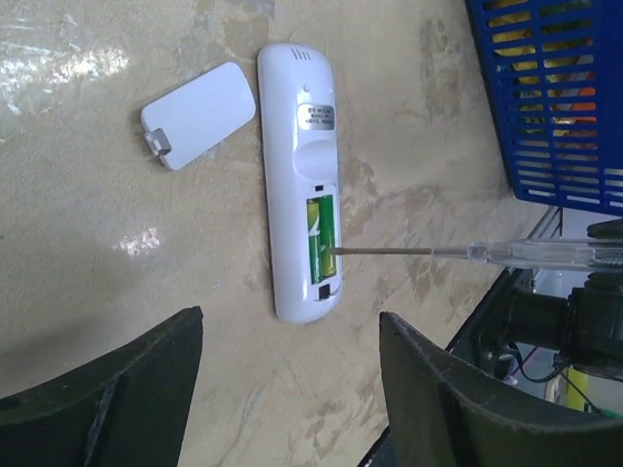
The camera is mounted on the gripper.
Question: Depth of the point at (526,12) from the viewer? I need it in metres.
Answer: The depth is 0.362m.

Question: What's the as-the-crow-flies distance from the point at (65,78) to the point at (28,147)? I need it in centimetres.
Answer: Straight line: 2.7cm.

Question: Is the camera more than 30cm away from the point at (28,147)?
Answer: no

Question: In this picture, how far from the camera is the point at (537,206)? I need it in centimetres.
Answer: About 63.6cm.

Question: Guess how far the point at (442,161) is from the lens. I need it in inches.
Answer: Depth: 14.8in.

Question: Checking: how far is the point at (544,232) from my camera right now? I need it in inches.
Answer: I'd estimate 26.3in.

